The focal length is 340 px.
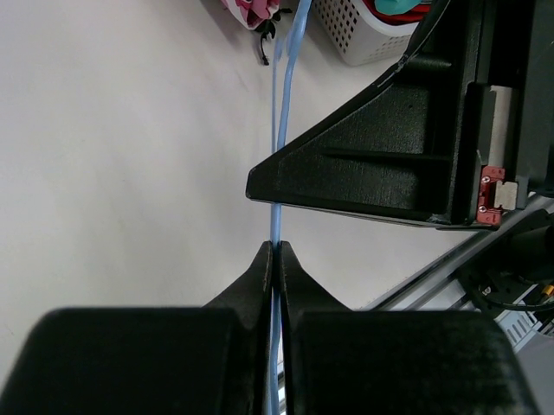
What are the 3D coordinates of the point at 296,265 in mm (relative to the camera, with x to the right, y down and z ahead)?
(6, 19, 116)

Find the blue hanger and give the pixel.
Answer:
[283,112]

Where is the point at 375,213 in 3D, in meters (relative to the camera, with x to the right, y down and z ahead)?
(0.038, 0.001, 0.136)

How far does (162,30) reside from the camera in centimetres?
42.5

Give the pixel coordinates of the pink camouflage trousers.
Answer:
[251, 9]

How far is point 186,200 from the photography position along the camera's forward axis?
36.0 centimetres

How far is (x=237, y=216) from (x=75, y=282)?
0.165 meters

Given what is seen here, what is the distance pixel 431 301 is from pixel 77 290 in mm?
379

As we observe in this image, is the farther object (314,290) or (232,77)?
(232,77)

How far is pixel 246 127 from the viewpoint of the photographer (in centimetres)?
41.1

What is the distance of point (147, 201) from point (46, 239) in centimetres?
9.6

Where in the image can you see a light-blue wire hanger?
(283, 130)

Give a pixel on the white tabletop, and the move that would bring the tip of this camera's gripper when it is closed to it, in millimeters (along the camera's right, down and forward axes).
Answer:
(130, 173), offset (-155, -56, 204)

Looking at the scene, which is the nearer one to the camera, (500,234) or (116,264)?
(116,264)

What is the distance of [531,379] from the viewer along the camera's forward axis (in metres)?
0.401

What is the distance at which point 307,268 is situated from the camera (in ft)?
1.218

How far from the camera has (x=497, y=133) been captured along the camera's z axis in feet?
0.389

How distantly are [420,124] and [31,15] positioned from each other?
46.0cm

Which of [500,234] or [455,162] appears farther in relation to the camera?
[500,234]

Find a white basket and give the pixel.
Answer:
(355, 35)

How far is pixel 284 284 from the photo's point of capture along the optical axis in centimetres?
9.7

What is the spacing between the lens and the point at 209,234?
13.96 inches
